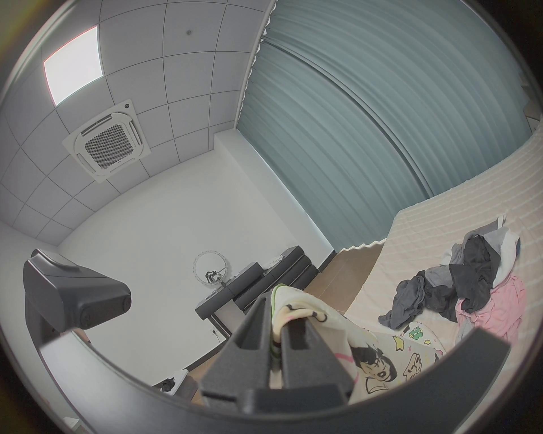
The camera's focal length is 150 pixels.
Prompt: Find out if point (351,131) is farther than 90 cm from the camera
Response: yes

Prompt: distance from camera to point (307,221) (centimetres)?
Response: Roughly 233.1 cm from the viewpoint.

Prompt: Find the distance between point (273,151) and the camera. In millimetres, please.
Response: Depth: 2177 mm.

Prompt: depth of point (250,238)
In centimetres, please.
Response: About 230.3 cm from the camera.

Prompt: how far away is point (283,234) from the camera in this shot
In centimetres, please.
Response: 235.4 cm or so.

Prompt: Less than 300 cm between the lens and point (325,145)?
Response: yes

